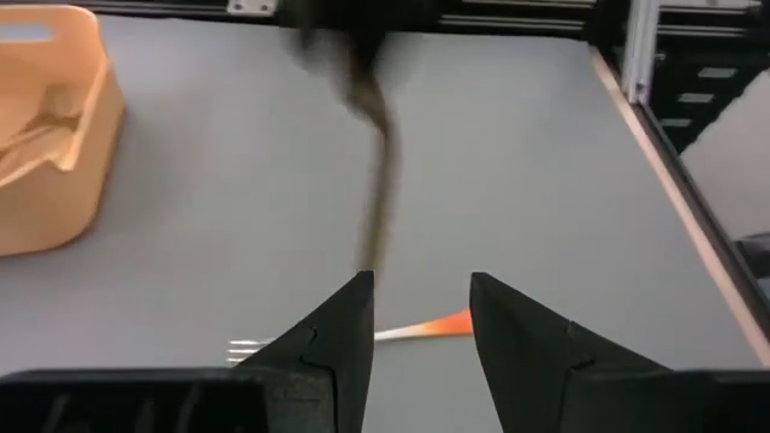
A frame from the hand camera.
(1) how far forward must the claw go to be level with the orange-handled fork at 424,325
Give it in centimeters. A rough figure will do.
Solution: Something like 12 cm.
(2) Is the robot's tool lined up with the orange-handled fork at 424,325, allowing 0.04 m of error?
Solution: no
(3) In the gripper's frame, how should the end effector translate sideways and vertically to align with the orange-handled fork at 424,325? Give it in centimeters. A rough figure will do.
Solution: It's 1 cm right and 10 cm down.
